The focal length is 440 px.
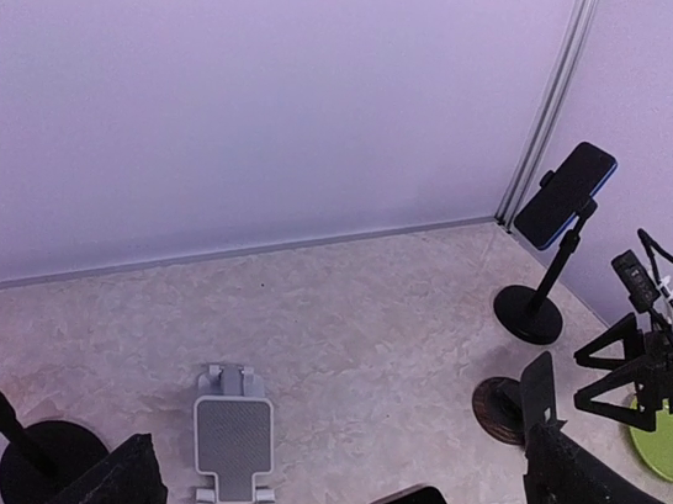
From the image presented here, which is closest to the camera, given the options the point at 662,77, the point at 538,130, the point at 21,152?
the point at 21,152

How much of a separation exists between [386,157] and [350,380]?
341mm

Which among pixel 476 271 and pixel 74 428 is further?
pixel 476 271

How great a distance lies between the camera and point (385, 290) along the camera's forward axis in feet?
1.936

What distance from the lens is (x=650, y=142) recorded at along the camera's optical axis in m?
0.575

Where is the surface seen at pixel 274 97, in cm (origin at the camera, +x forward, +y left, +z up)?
(50.5, 7.6, 18.7)

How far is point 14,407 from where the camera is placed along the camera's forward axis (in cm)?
32.7

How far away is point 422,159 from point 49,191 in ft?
1.770

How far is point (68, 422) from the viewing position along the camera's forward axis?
32.6cm

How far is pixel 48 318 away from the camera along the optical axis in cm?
42.4

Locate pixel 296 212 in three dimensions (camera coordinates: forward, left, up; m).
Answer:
(0.630, 0.058, 0.057)

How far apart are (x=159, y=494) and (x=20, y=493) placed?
30.2 centimetres

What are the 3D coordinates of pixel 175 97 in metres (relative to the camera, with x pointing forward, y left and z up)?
(0.448, 0.182, 0.173)

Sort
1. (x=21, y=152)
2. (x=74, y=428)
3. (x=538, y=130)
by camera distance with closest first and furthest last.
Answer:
1. (x=74, y=428)
2. (x=21, y=152)
3. (x=538, y=130)

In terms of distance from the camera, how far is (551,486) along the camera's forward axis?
8.0cm

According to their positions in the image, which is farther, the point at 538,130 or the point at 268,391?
the point at 538,130

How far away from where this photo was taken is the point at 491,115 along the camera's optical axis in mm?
686

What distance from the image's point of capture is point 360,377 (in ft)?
1.518

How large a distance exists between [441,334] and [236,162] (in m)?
0.343

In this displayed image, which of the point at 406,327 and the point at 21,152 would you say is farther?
the point at 406,327

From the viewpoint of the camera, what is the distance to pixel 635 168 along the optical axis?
1.996 ft

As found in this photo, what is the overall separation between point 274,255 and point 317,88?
0.234 metres

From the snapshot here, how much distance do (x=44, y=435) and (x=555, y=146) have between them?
0.894m
